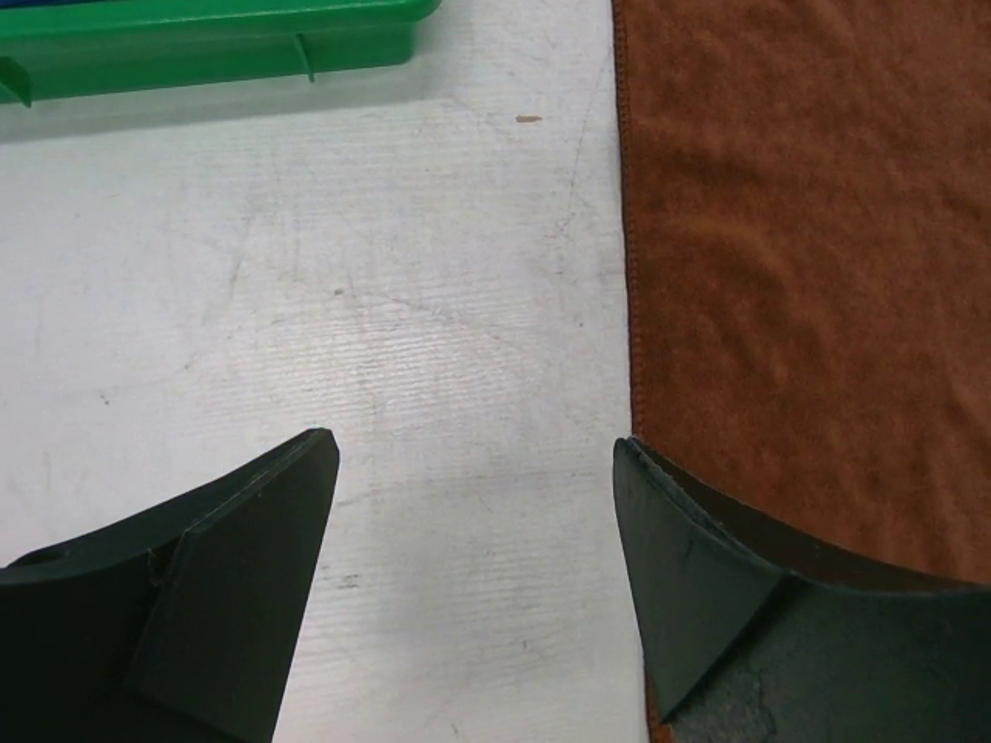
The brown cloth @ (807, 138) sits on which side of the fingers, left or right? right
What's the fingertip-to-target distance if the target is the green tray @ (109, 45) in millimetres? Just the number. 213
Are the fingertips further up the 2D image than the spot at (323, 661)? yes
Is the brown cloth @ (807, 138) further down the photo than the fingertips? no
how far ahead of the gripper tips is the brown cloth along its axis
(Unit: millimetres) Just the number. 203
